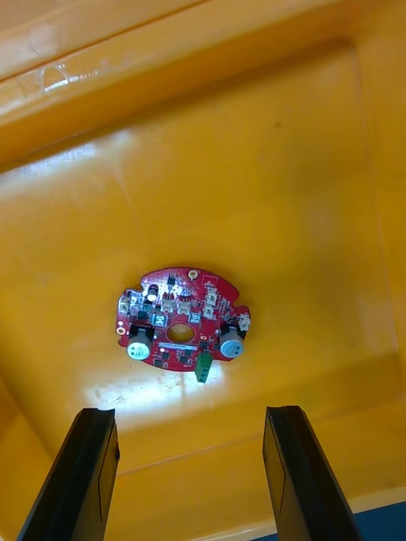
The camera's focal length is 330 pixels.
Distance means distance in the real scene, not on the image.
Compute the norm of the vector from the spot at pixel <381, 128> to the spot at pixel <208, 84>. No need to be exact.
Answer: about 105 millimetres
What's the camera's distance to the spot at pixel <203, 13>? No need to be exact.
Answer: about 126 millimetres
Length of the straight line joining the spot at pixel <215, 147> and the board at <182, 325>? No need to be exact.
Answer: about 122 millimetres
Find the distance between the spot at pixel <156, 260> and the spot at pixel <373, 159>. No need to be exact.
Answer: about 153 millimetres
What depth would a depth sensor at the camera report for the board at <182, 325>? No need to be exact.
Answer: about 237 millimetres
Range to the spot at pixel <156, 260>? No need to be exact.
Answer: about 226 millimetres
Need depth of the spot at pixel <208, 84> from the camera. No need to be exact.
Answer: about 187 millimetres
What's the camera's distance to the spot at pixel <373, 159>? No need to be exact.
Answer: about 208 millimetres
